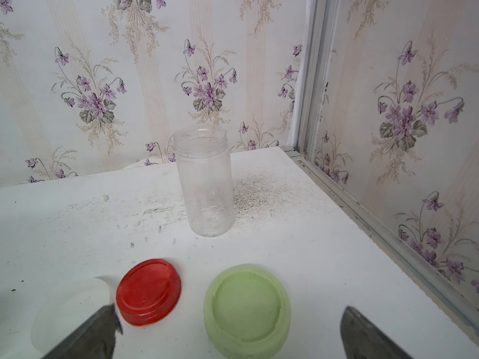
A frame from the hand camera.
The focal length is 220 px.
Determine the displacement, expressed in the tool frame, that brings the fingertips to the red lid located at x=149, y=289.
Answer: It's 3.1 inches to the left, 3.5 inches down and 3.7 inches forward.
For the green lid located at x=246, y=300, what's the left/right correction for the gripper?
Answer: It's 0.7 inches to the right.
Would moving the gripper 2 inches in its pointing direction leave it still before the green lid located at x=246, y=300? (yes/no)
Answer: Yes
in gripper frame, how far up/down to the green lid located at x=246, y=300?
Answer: Move 3.7 inches down.
